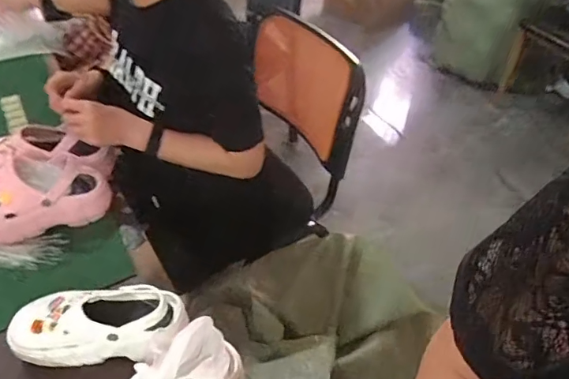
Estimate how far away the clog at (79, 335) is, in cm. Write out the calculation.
Edges: (5, 335), (189, 319)
Actual span ≈ 27.1 cm
Span in pixels = √((189 − 5)² + (335 − 319)²) = 185 px
Focal length ≈ 480 px
Depth = focal length × actual span / span in pixels = 480 × 27.1 / 185 = 70.3 cm
